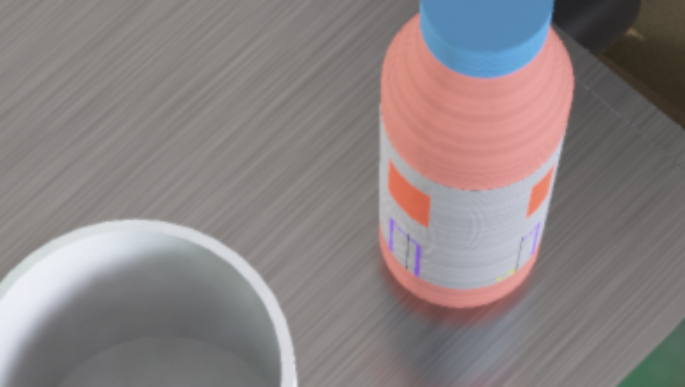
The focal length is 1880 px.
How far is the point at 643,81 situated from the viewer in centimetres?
110.0

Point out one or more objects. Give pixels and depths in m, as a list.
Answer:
- bottle (473, 124): 0.449 m

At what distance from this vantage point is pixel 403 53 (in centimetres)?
45.6

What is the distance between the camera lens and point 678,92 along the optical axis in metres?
1.08

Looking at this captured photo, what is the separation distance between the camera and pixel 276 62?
58.1 cm

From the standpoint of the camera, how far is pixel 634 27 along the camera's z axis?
1060 millimetres

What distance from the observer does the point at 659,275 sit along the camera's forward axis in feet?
1.81

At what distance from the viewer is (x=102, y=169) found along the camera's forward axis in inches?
22.33
